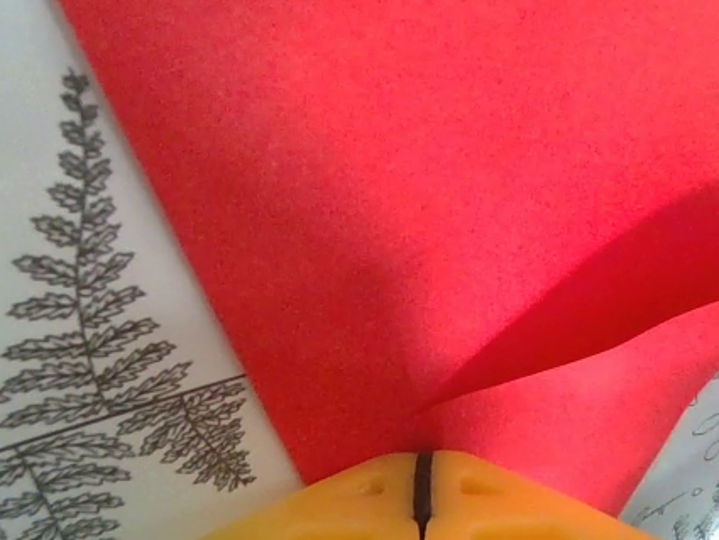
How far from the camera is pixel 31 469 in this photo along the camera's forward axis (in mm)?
66

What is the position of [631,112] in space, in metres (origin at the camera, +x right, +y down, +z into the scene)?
(0.037, -0.021, 0.086)

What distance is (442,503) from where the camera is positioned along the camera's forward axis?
0.075 meters

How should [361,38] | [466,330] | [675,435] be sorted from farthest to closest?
[675,435] > [466,330] > [361,38]

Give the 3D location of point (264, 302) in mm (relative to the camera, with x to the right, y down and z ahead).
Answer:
(-10, 3, 71)

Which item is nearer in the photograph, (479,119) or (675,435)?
(479,119)

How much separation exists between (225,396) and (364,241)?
0.89 inches

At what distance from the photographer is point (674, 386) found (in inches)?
4.60

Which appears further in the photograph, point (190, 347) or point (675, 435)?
point (675, 435)

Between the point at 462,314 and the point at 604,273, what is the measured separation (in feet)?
0.085

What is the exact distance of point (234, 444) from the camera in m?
0.077

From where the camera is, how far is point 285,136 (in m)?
0.064

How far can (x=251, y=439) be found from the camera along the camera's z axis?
78mm

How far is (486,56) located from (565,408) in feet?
0.190

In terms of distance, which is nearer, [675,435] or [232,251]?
[232,251]

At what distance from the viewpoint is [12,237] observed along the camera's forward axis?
0.056m

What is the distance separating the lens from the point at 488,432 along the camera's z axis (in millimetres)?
97

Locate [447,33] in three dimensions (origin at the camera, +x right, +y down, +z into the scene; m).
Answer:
(0.009, -0.025, 0.068)

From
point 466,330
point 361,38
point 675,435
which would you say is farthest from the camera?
point 675,435

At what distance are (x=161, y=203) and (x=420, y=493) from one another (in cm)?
4.4

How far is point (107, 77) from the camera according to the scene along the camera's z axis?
0.055 metres

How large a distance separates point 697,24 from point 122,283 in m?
0.080
